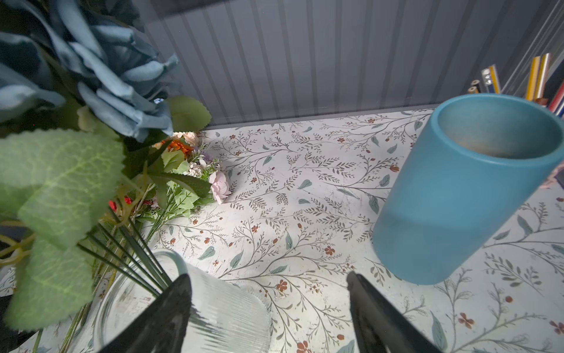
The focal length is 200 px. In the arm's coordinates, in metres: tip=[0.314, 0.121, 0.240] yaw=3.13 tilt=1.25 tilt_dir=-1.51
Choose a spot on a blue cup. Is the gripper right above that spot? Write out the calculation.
Blue cup: at (458, 199)
Where the gripper would land: (313, 346)
Gap right in the image ≈ 0.131 m
Gap up in the image ≈ 0.062 m
Image right, in the arm's axes = (cos(yaw), sin(yaw)) = (cos(3.13), sin(3.13)) = (-1.000, 0.012)
Image up, in the arm's axes = (-sin(yaw), cos(yaw)) = (-0.012, -1.000)
Move = gap right * image right + gap up * image up = 0.131 * (-1.000, 0.012) + 0.062 * (-0.012, -1.000) = (-0.132, -0.060) m
Goal = tip + move = (0.314, 0.121) + (-0.132, -0.060) = (0.182, 0.061) m
Length of the move = sqrt((-0.132)^2 + (-0.060)^2) = 0.145 m
Lined up (within 0.02 m)? 0.145 >= 0.02, so no
